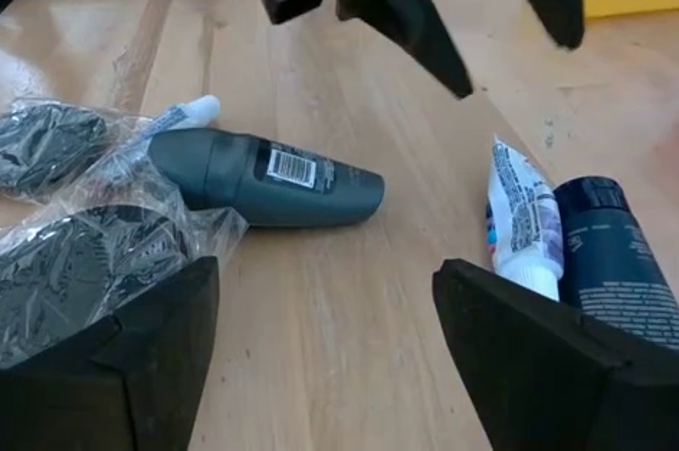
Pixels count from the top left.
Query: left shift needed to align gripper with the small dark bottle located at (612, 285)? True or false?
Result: false
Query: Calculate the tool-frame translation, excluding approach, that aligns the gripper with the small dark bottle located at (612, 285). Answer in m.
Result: Go 0.113 metres right and 0.036 metres down.
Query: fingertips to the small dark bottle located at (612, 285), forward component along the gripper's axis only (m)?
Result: 0.054 metres more.
